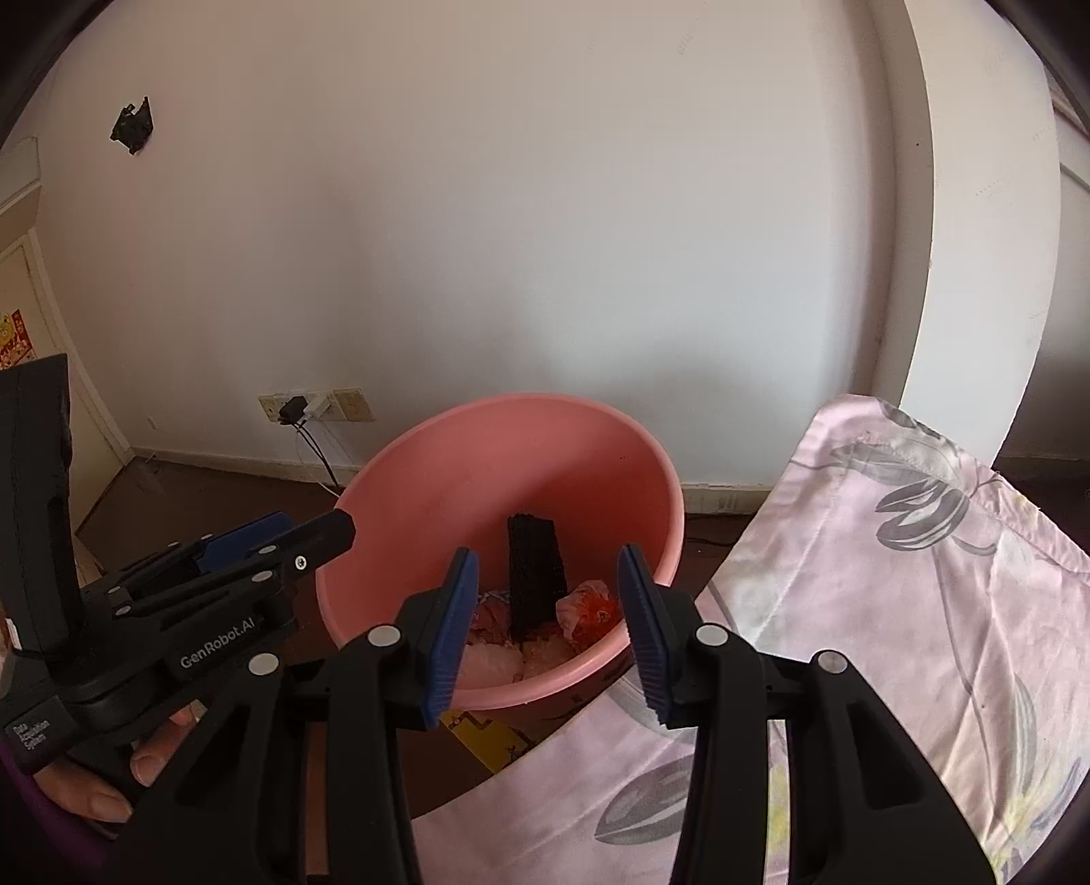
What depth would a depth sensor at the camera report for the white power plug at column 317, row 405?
87.2 cm
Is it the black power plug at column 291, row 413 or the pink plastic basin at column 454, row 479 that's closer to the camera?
The pink plastic basin
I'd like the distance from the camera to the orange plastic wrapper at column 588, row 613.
31.4 cm
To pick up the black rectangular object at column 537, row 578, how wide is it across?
4.8 cm
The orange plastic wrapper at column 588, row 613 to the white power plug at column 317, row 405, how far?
82.7 cm
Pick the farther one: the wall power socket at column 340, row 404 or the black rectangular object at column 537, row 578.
The wall power socket
